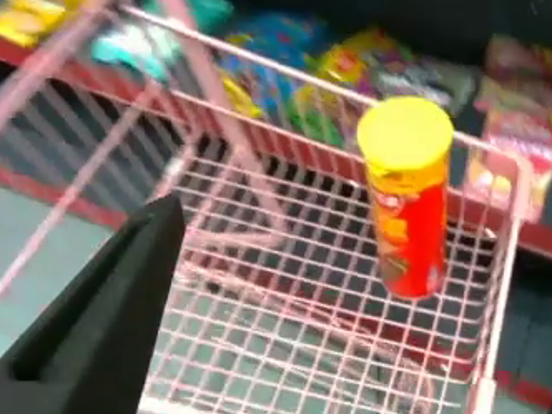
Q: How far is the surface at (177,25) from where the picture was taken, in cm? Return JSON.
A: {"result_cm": 55.3}
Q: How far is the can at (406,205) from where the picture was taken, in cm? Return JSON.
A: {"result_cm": 41.0}
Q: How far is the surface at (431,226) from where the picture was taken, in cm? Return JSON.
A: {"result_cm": 43.5}
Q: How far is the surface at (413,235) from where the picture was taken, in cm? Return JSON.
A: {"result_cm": 44.2}
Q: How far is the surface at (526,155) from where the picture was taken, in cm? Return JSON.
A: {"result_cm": 70.4}
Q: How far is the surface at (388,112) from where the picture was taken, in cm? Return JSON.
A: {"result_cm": 40.5}
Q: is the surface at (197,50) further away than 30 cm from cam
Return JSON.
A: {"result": true}
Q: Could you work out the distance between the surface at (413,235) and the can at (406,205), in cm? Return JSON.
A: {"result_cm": 4.3}
